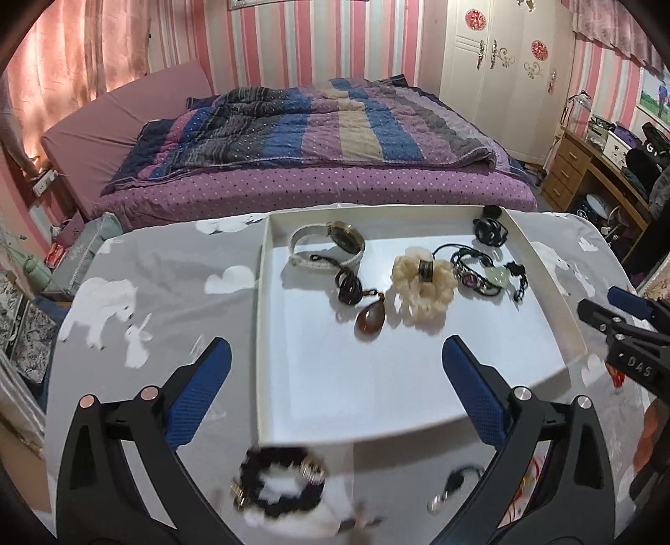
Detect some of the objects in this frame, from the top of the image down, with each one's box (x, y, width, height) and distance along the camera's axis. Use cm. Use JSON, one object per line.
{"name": "purple bed", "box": [42, 62, 494, 169], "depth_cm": 92.3}
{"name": "striped quilt", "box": [103, 78, 393, 116], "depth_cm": 116.0}
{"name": "white tray", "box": [256, 205, 331, 240], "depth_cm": 20.2}
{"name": "black cord necklace", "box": [473, 205, 35, 42], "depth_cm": 29.3}
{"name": "wristwatch", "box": [289, 221, 76, 49], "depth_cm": 26.8}
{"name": "black cord necklace", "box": [433, 244, 95, 59], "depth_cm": 25.6}
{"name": "brown pendant necklace", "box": [310, 254, 76, 82], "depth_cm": 22.8}
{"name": "cream scrunchie", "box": [391, 255, 67, 66], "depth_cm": 24.0}

